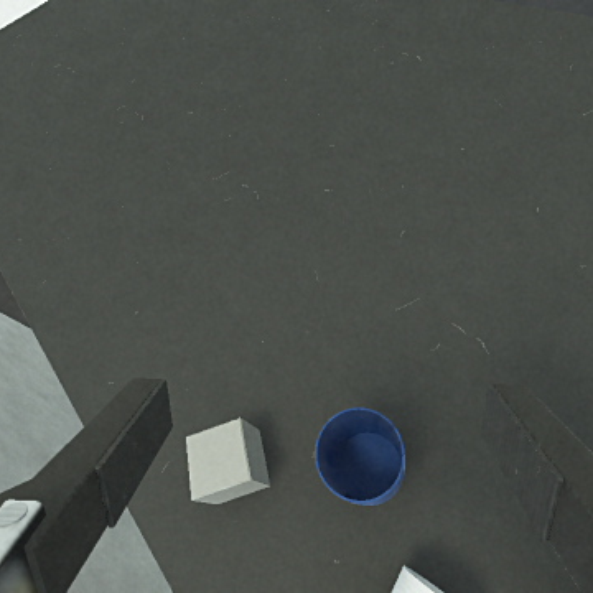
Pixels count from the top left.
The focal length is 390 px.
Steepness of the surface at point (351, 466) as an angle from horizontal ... 0 degrees
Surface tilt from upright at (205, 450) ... 90 degrees
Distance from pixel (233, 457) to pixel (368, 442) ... 95 mm
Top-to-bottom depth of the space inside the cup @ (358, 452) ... 56 mm
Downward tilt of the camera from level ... 55 degrees
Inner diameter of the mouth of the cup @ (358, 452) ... 49 mm
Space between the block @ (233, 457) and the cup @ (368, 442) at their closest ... 47 mm
